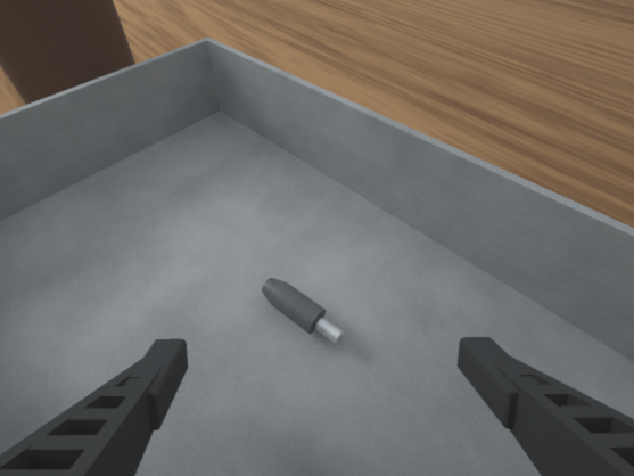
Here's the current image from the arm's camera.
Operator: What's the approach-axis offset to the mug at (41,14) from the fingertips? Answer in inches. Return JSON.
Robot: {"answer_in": 4.3}
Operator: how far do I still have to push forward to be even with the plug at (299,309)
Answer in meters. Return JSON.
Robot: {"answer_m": 0.026}
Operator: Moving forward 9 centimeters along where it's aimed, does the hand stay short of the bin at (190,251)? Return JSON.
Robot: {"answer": false}
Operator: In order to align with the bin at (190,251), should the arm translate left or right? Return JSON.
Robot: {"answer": "left"}
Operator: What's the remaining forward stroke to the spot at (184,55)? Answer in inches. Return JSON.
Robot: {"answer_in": 5.0}
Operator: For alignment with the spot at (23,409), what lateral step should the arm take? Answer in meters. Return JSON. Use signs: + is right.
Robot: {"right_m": -0.105}
